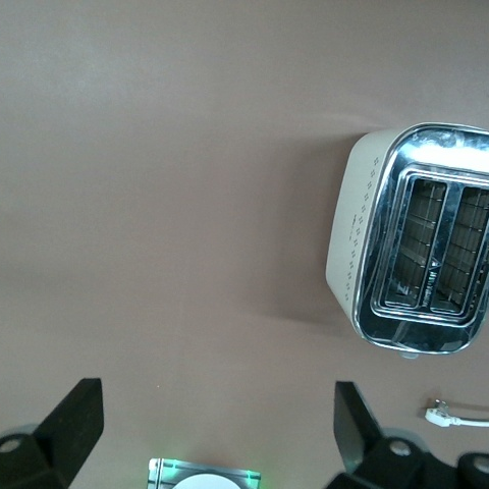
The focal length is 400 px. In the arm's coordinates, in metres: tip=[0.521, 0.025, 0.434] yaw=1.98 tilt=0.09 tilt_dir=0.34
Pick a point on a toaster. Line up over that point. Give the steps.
Toaster: at (429, 239)
Where the gripper would land: (239, 226)
Offset right in the picture: about 0.208 m
Offset up in the picture: about 0.010 m (as if seen from straight overhead; perspective puts the point's pixel below the landing spot)
Picture right, in the arm's axes = (cos(yaw), sin(yaw)) = (cos(1.98), sin(1.98)) = (-0.398, 0.917)
Picture up, in the arm's axes = (-sin(yaw), cos(yaw)) = (-0.917, -0.398)
Move = offset right * picture right + offset up * picture up = 0.208 * (-0.398, 0.917) + 0.010 * (-0.917, -0.398) = (-0.092, 0.187) m
Target = tip + move = (0.521, 0.025) + (-0.092, 0.187) = (0.429, 0.212) m
Distance to move = sqrt((-0.092)^2 + 0.187^2) = 0.208 m
Lined up before moving (within 0.02 m)? 0.208 >= 0.02, so no
